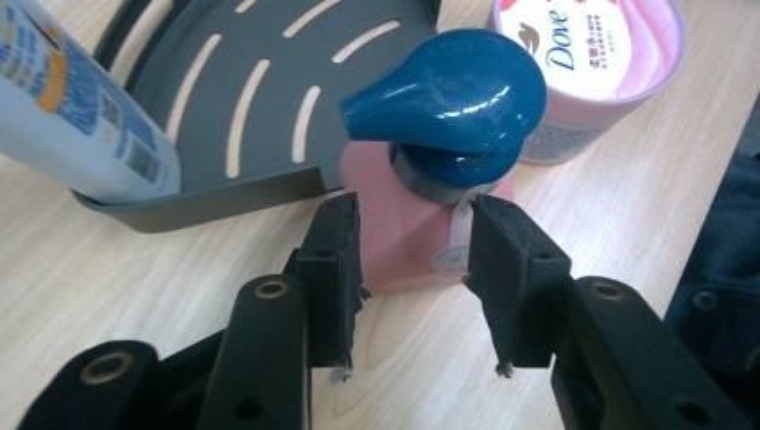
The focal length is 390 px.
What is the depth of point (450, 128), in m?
0.08
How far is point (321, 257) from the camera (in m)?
0.08
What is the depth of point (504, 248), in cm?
8.4
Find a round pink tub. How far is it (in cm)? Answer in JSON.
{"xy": [592, 76], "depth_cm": 18.2}
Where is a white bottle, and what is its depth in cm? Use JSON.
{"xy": [76, 115], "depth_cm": 14.4}
